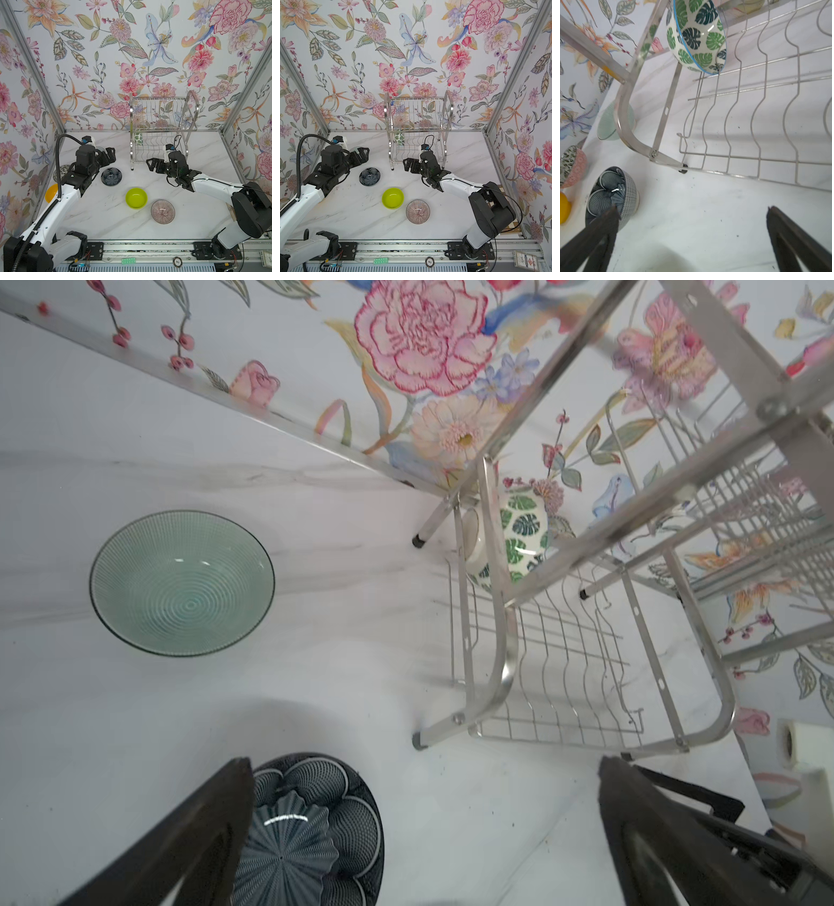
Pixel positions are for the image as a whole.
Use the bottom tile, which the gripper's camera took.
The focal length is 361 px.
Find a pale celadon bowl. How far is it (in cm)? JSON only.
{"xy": [181, 584], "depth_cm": 29.9}
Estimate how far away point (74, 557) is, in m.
0.285
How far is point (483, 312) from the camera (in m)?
0.402
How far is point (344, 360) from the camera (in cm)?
43.8
